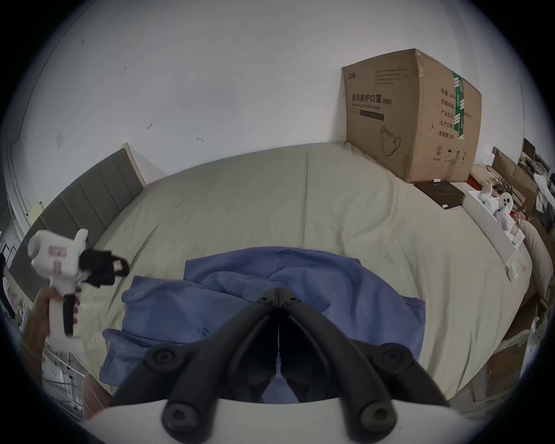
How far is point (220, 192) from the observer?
581mm

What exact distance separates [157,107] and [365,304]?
4.373 feet

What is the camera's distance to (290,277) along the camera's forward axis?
253 millimetres

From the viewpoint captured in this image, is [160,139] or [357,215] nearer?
[357,215]

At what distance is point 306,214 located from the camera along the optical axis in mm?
409

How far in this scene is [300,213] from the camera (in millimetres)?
415

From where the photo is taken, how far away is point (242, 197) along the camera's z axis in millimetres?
524

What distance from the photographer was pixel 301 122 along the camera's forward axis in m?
0.876

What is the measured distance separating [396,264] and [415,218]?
0.178 metres

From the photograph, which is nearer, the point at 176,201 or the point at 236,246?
the point at 236,246

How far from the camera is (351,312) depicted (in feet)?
0.647

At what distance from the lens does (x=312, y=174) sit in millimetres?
580

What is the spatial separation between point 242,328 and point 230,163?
902 mm

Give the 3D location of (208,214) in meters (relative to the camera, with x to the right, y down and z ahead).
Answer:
(-0.213, -0.024, 0.480)

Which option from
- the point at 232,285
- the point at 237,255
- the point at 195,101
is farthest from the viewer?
the point at 195,101

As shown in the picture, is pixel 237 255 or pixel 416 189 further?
pixel 416 189

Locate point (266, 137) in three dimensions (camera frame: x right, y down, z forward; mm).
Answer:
(-66, -524, 923)

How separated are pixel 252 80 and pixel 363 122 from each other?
0.652 metres

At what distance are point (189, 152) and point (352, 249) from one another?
43.11 inches

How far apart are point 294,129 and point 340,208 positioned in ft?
2.395

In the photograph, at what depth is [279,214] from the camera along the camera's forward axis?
42.4 centimetres

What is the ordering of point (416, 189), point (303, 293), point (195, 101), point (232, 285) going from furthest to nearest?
point (195, 101)
point (416, 189)
point (232, 285)
point (303, 293)

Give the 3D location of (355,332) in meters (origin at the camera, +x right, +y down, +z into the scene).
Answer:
(0.107, 0.151, 0.174)
